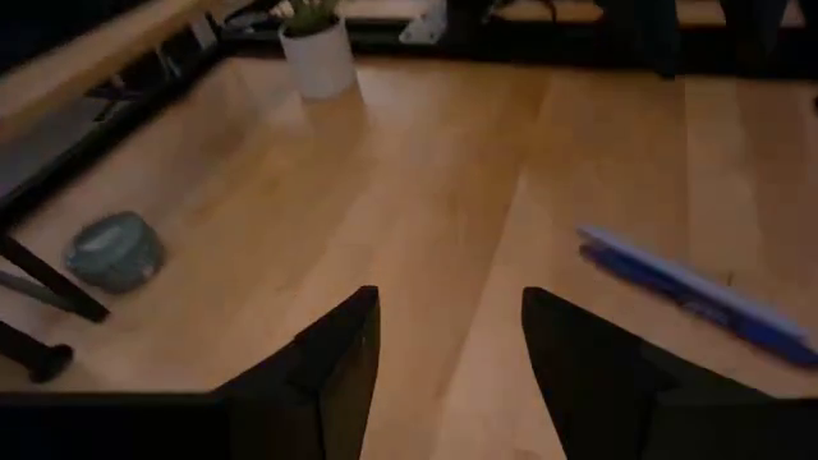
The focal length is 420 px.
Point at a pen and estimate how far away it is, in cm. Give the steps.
Location: (698, 294)
Edges: (691, 312), (707, 279)
Size in pixels = sqrt((707 - 691)^2 + (312 - 279)^2) = 37 px
Physical size ≈ 2.4 cm
Depth = focal length * physical size / size in pixels = 420 * 2.4 / 37 = 27.2 cm
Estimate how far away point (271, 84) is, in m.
0.529
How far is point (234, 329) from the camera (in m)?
0.299
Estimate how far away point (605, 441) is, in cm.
7.0
